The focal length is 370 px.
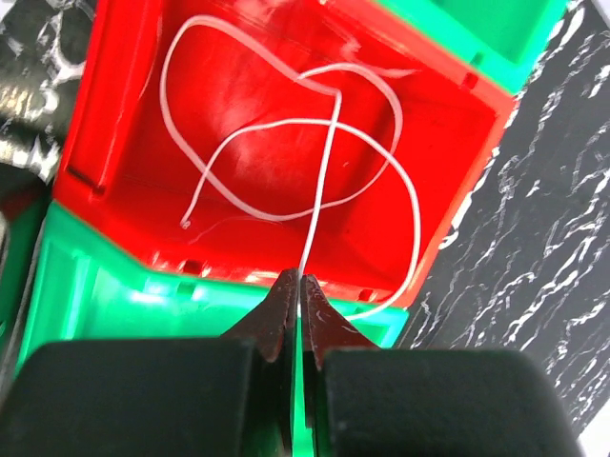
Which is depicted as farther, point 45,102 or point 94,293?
point 94,293

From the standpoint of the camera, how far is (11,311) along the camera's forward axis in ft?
0.526

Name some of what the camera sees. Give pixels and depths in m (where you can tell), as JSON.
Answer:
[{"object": "pale cable", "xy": [329, 162]}, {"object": "red bin", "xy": [457, 181], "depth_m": 0.187}]

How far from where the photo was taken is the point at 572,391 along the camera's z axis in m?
0.558

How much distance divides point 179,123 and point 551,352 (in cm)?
52.4

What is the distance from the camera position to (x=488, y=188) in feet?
1.015

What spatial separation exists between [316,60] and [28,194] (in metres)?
0.155

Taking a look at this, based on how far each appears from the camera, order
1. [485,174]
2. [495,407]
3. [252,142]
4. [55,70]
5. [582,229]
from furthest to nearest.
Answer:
[582,229] > [485,174] > [252,142] > [55,70] > [495,407]

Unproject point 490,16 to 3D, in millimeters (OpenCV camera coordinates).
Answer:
(94, -111, 188)

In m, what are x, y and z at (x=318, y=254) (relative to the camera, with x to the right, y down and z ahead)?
(0.007, 0.013, 0.211)

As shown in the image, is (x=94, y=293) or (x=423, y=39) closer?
(x=423, y=39)

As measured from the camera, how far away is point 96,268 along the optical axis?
17.6 cm

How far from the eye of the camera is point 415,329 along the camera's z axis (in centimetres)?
34.7

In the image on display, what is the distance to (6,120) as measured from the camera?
0.169 metres

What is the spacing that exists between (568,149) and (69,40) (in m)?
0.379

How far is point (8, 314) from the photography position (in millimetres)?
156

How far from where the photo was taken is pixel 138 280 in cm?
14.3

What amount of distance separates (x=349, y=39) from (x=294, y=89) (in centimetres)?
5.4
